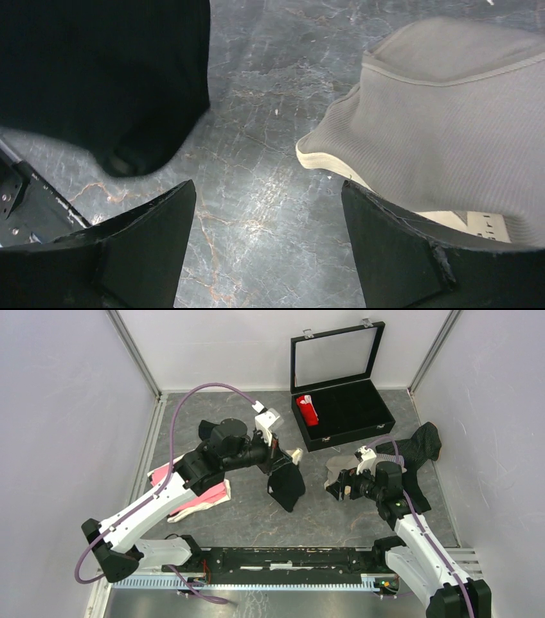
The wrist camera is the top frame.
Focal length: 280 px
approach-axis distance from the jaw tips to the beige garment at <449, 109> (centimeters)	4.0
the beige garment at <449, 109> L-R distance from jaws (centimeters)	10.5 right
